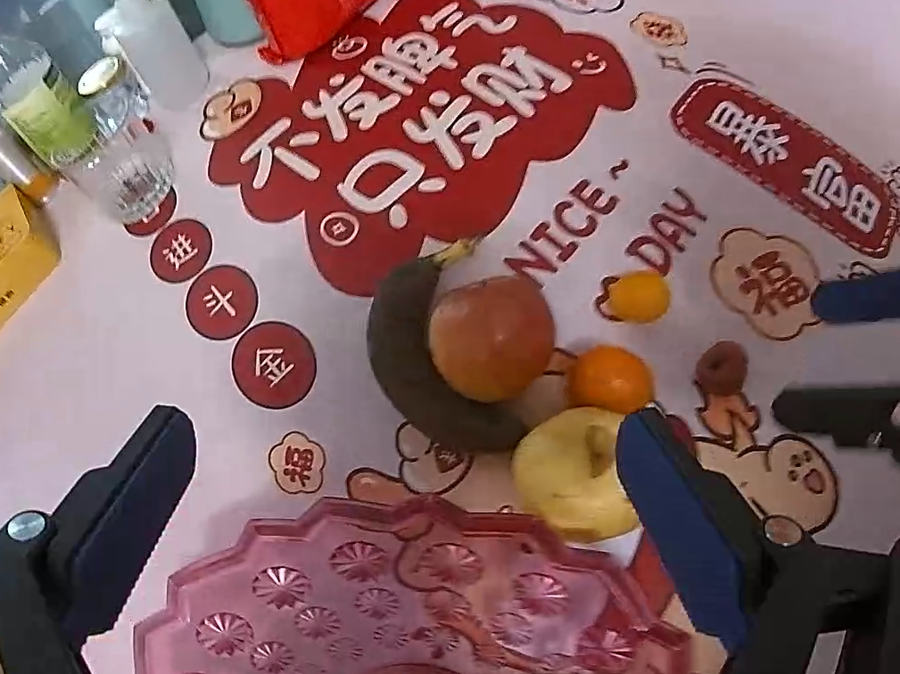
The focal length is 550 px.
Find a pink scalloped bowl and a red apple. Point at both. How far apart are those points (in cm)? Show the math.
Pink scalloped bowl: at (314, 604), depth ≈ 23.4 cm
Red apple: at (492, 340), depth ≈ 26.5 cm
Difference in the image plane ≈ 16.0 cm
Depth difference = 26.5 - 23.4 = 3.1 cm
Total distance = sqrt(difference in the image plane^2 + depth difference^2) = sqrt(16.0^2 + 3.1^2) = 16.3 cm
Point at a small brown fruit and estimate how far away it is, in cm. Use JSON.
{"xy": [721, 370], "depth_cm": 25.9}
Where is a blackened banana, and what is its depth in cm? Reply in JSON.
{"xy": [403, 363], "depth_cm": 29.8}
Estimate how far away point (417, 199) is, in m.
0.39
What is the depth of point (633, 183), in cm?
35.9
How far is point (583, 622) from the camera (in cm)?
19.5
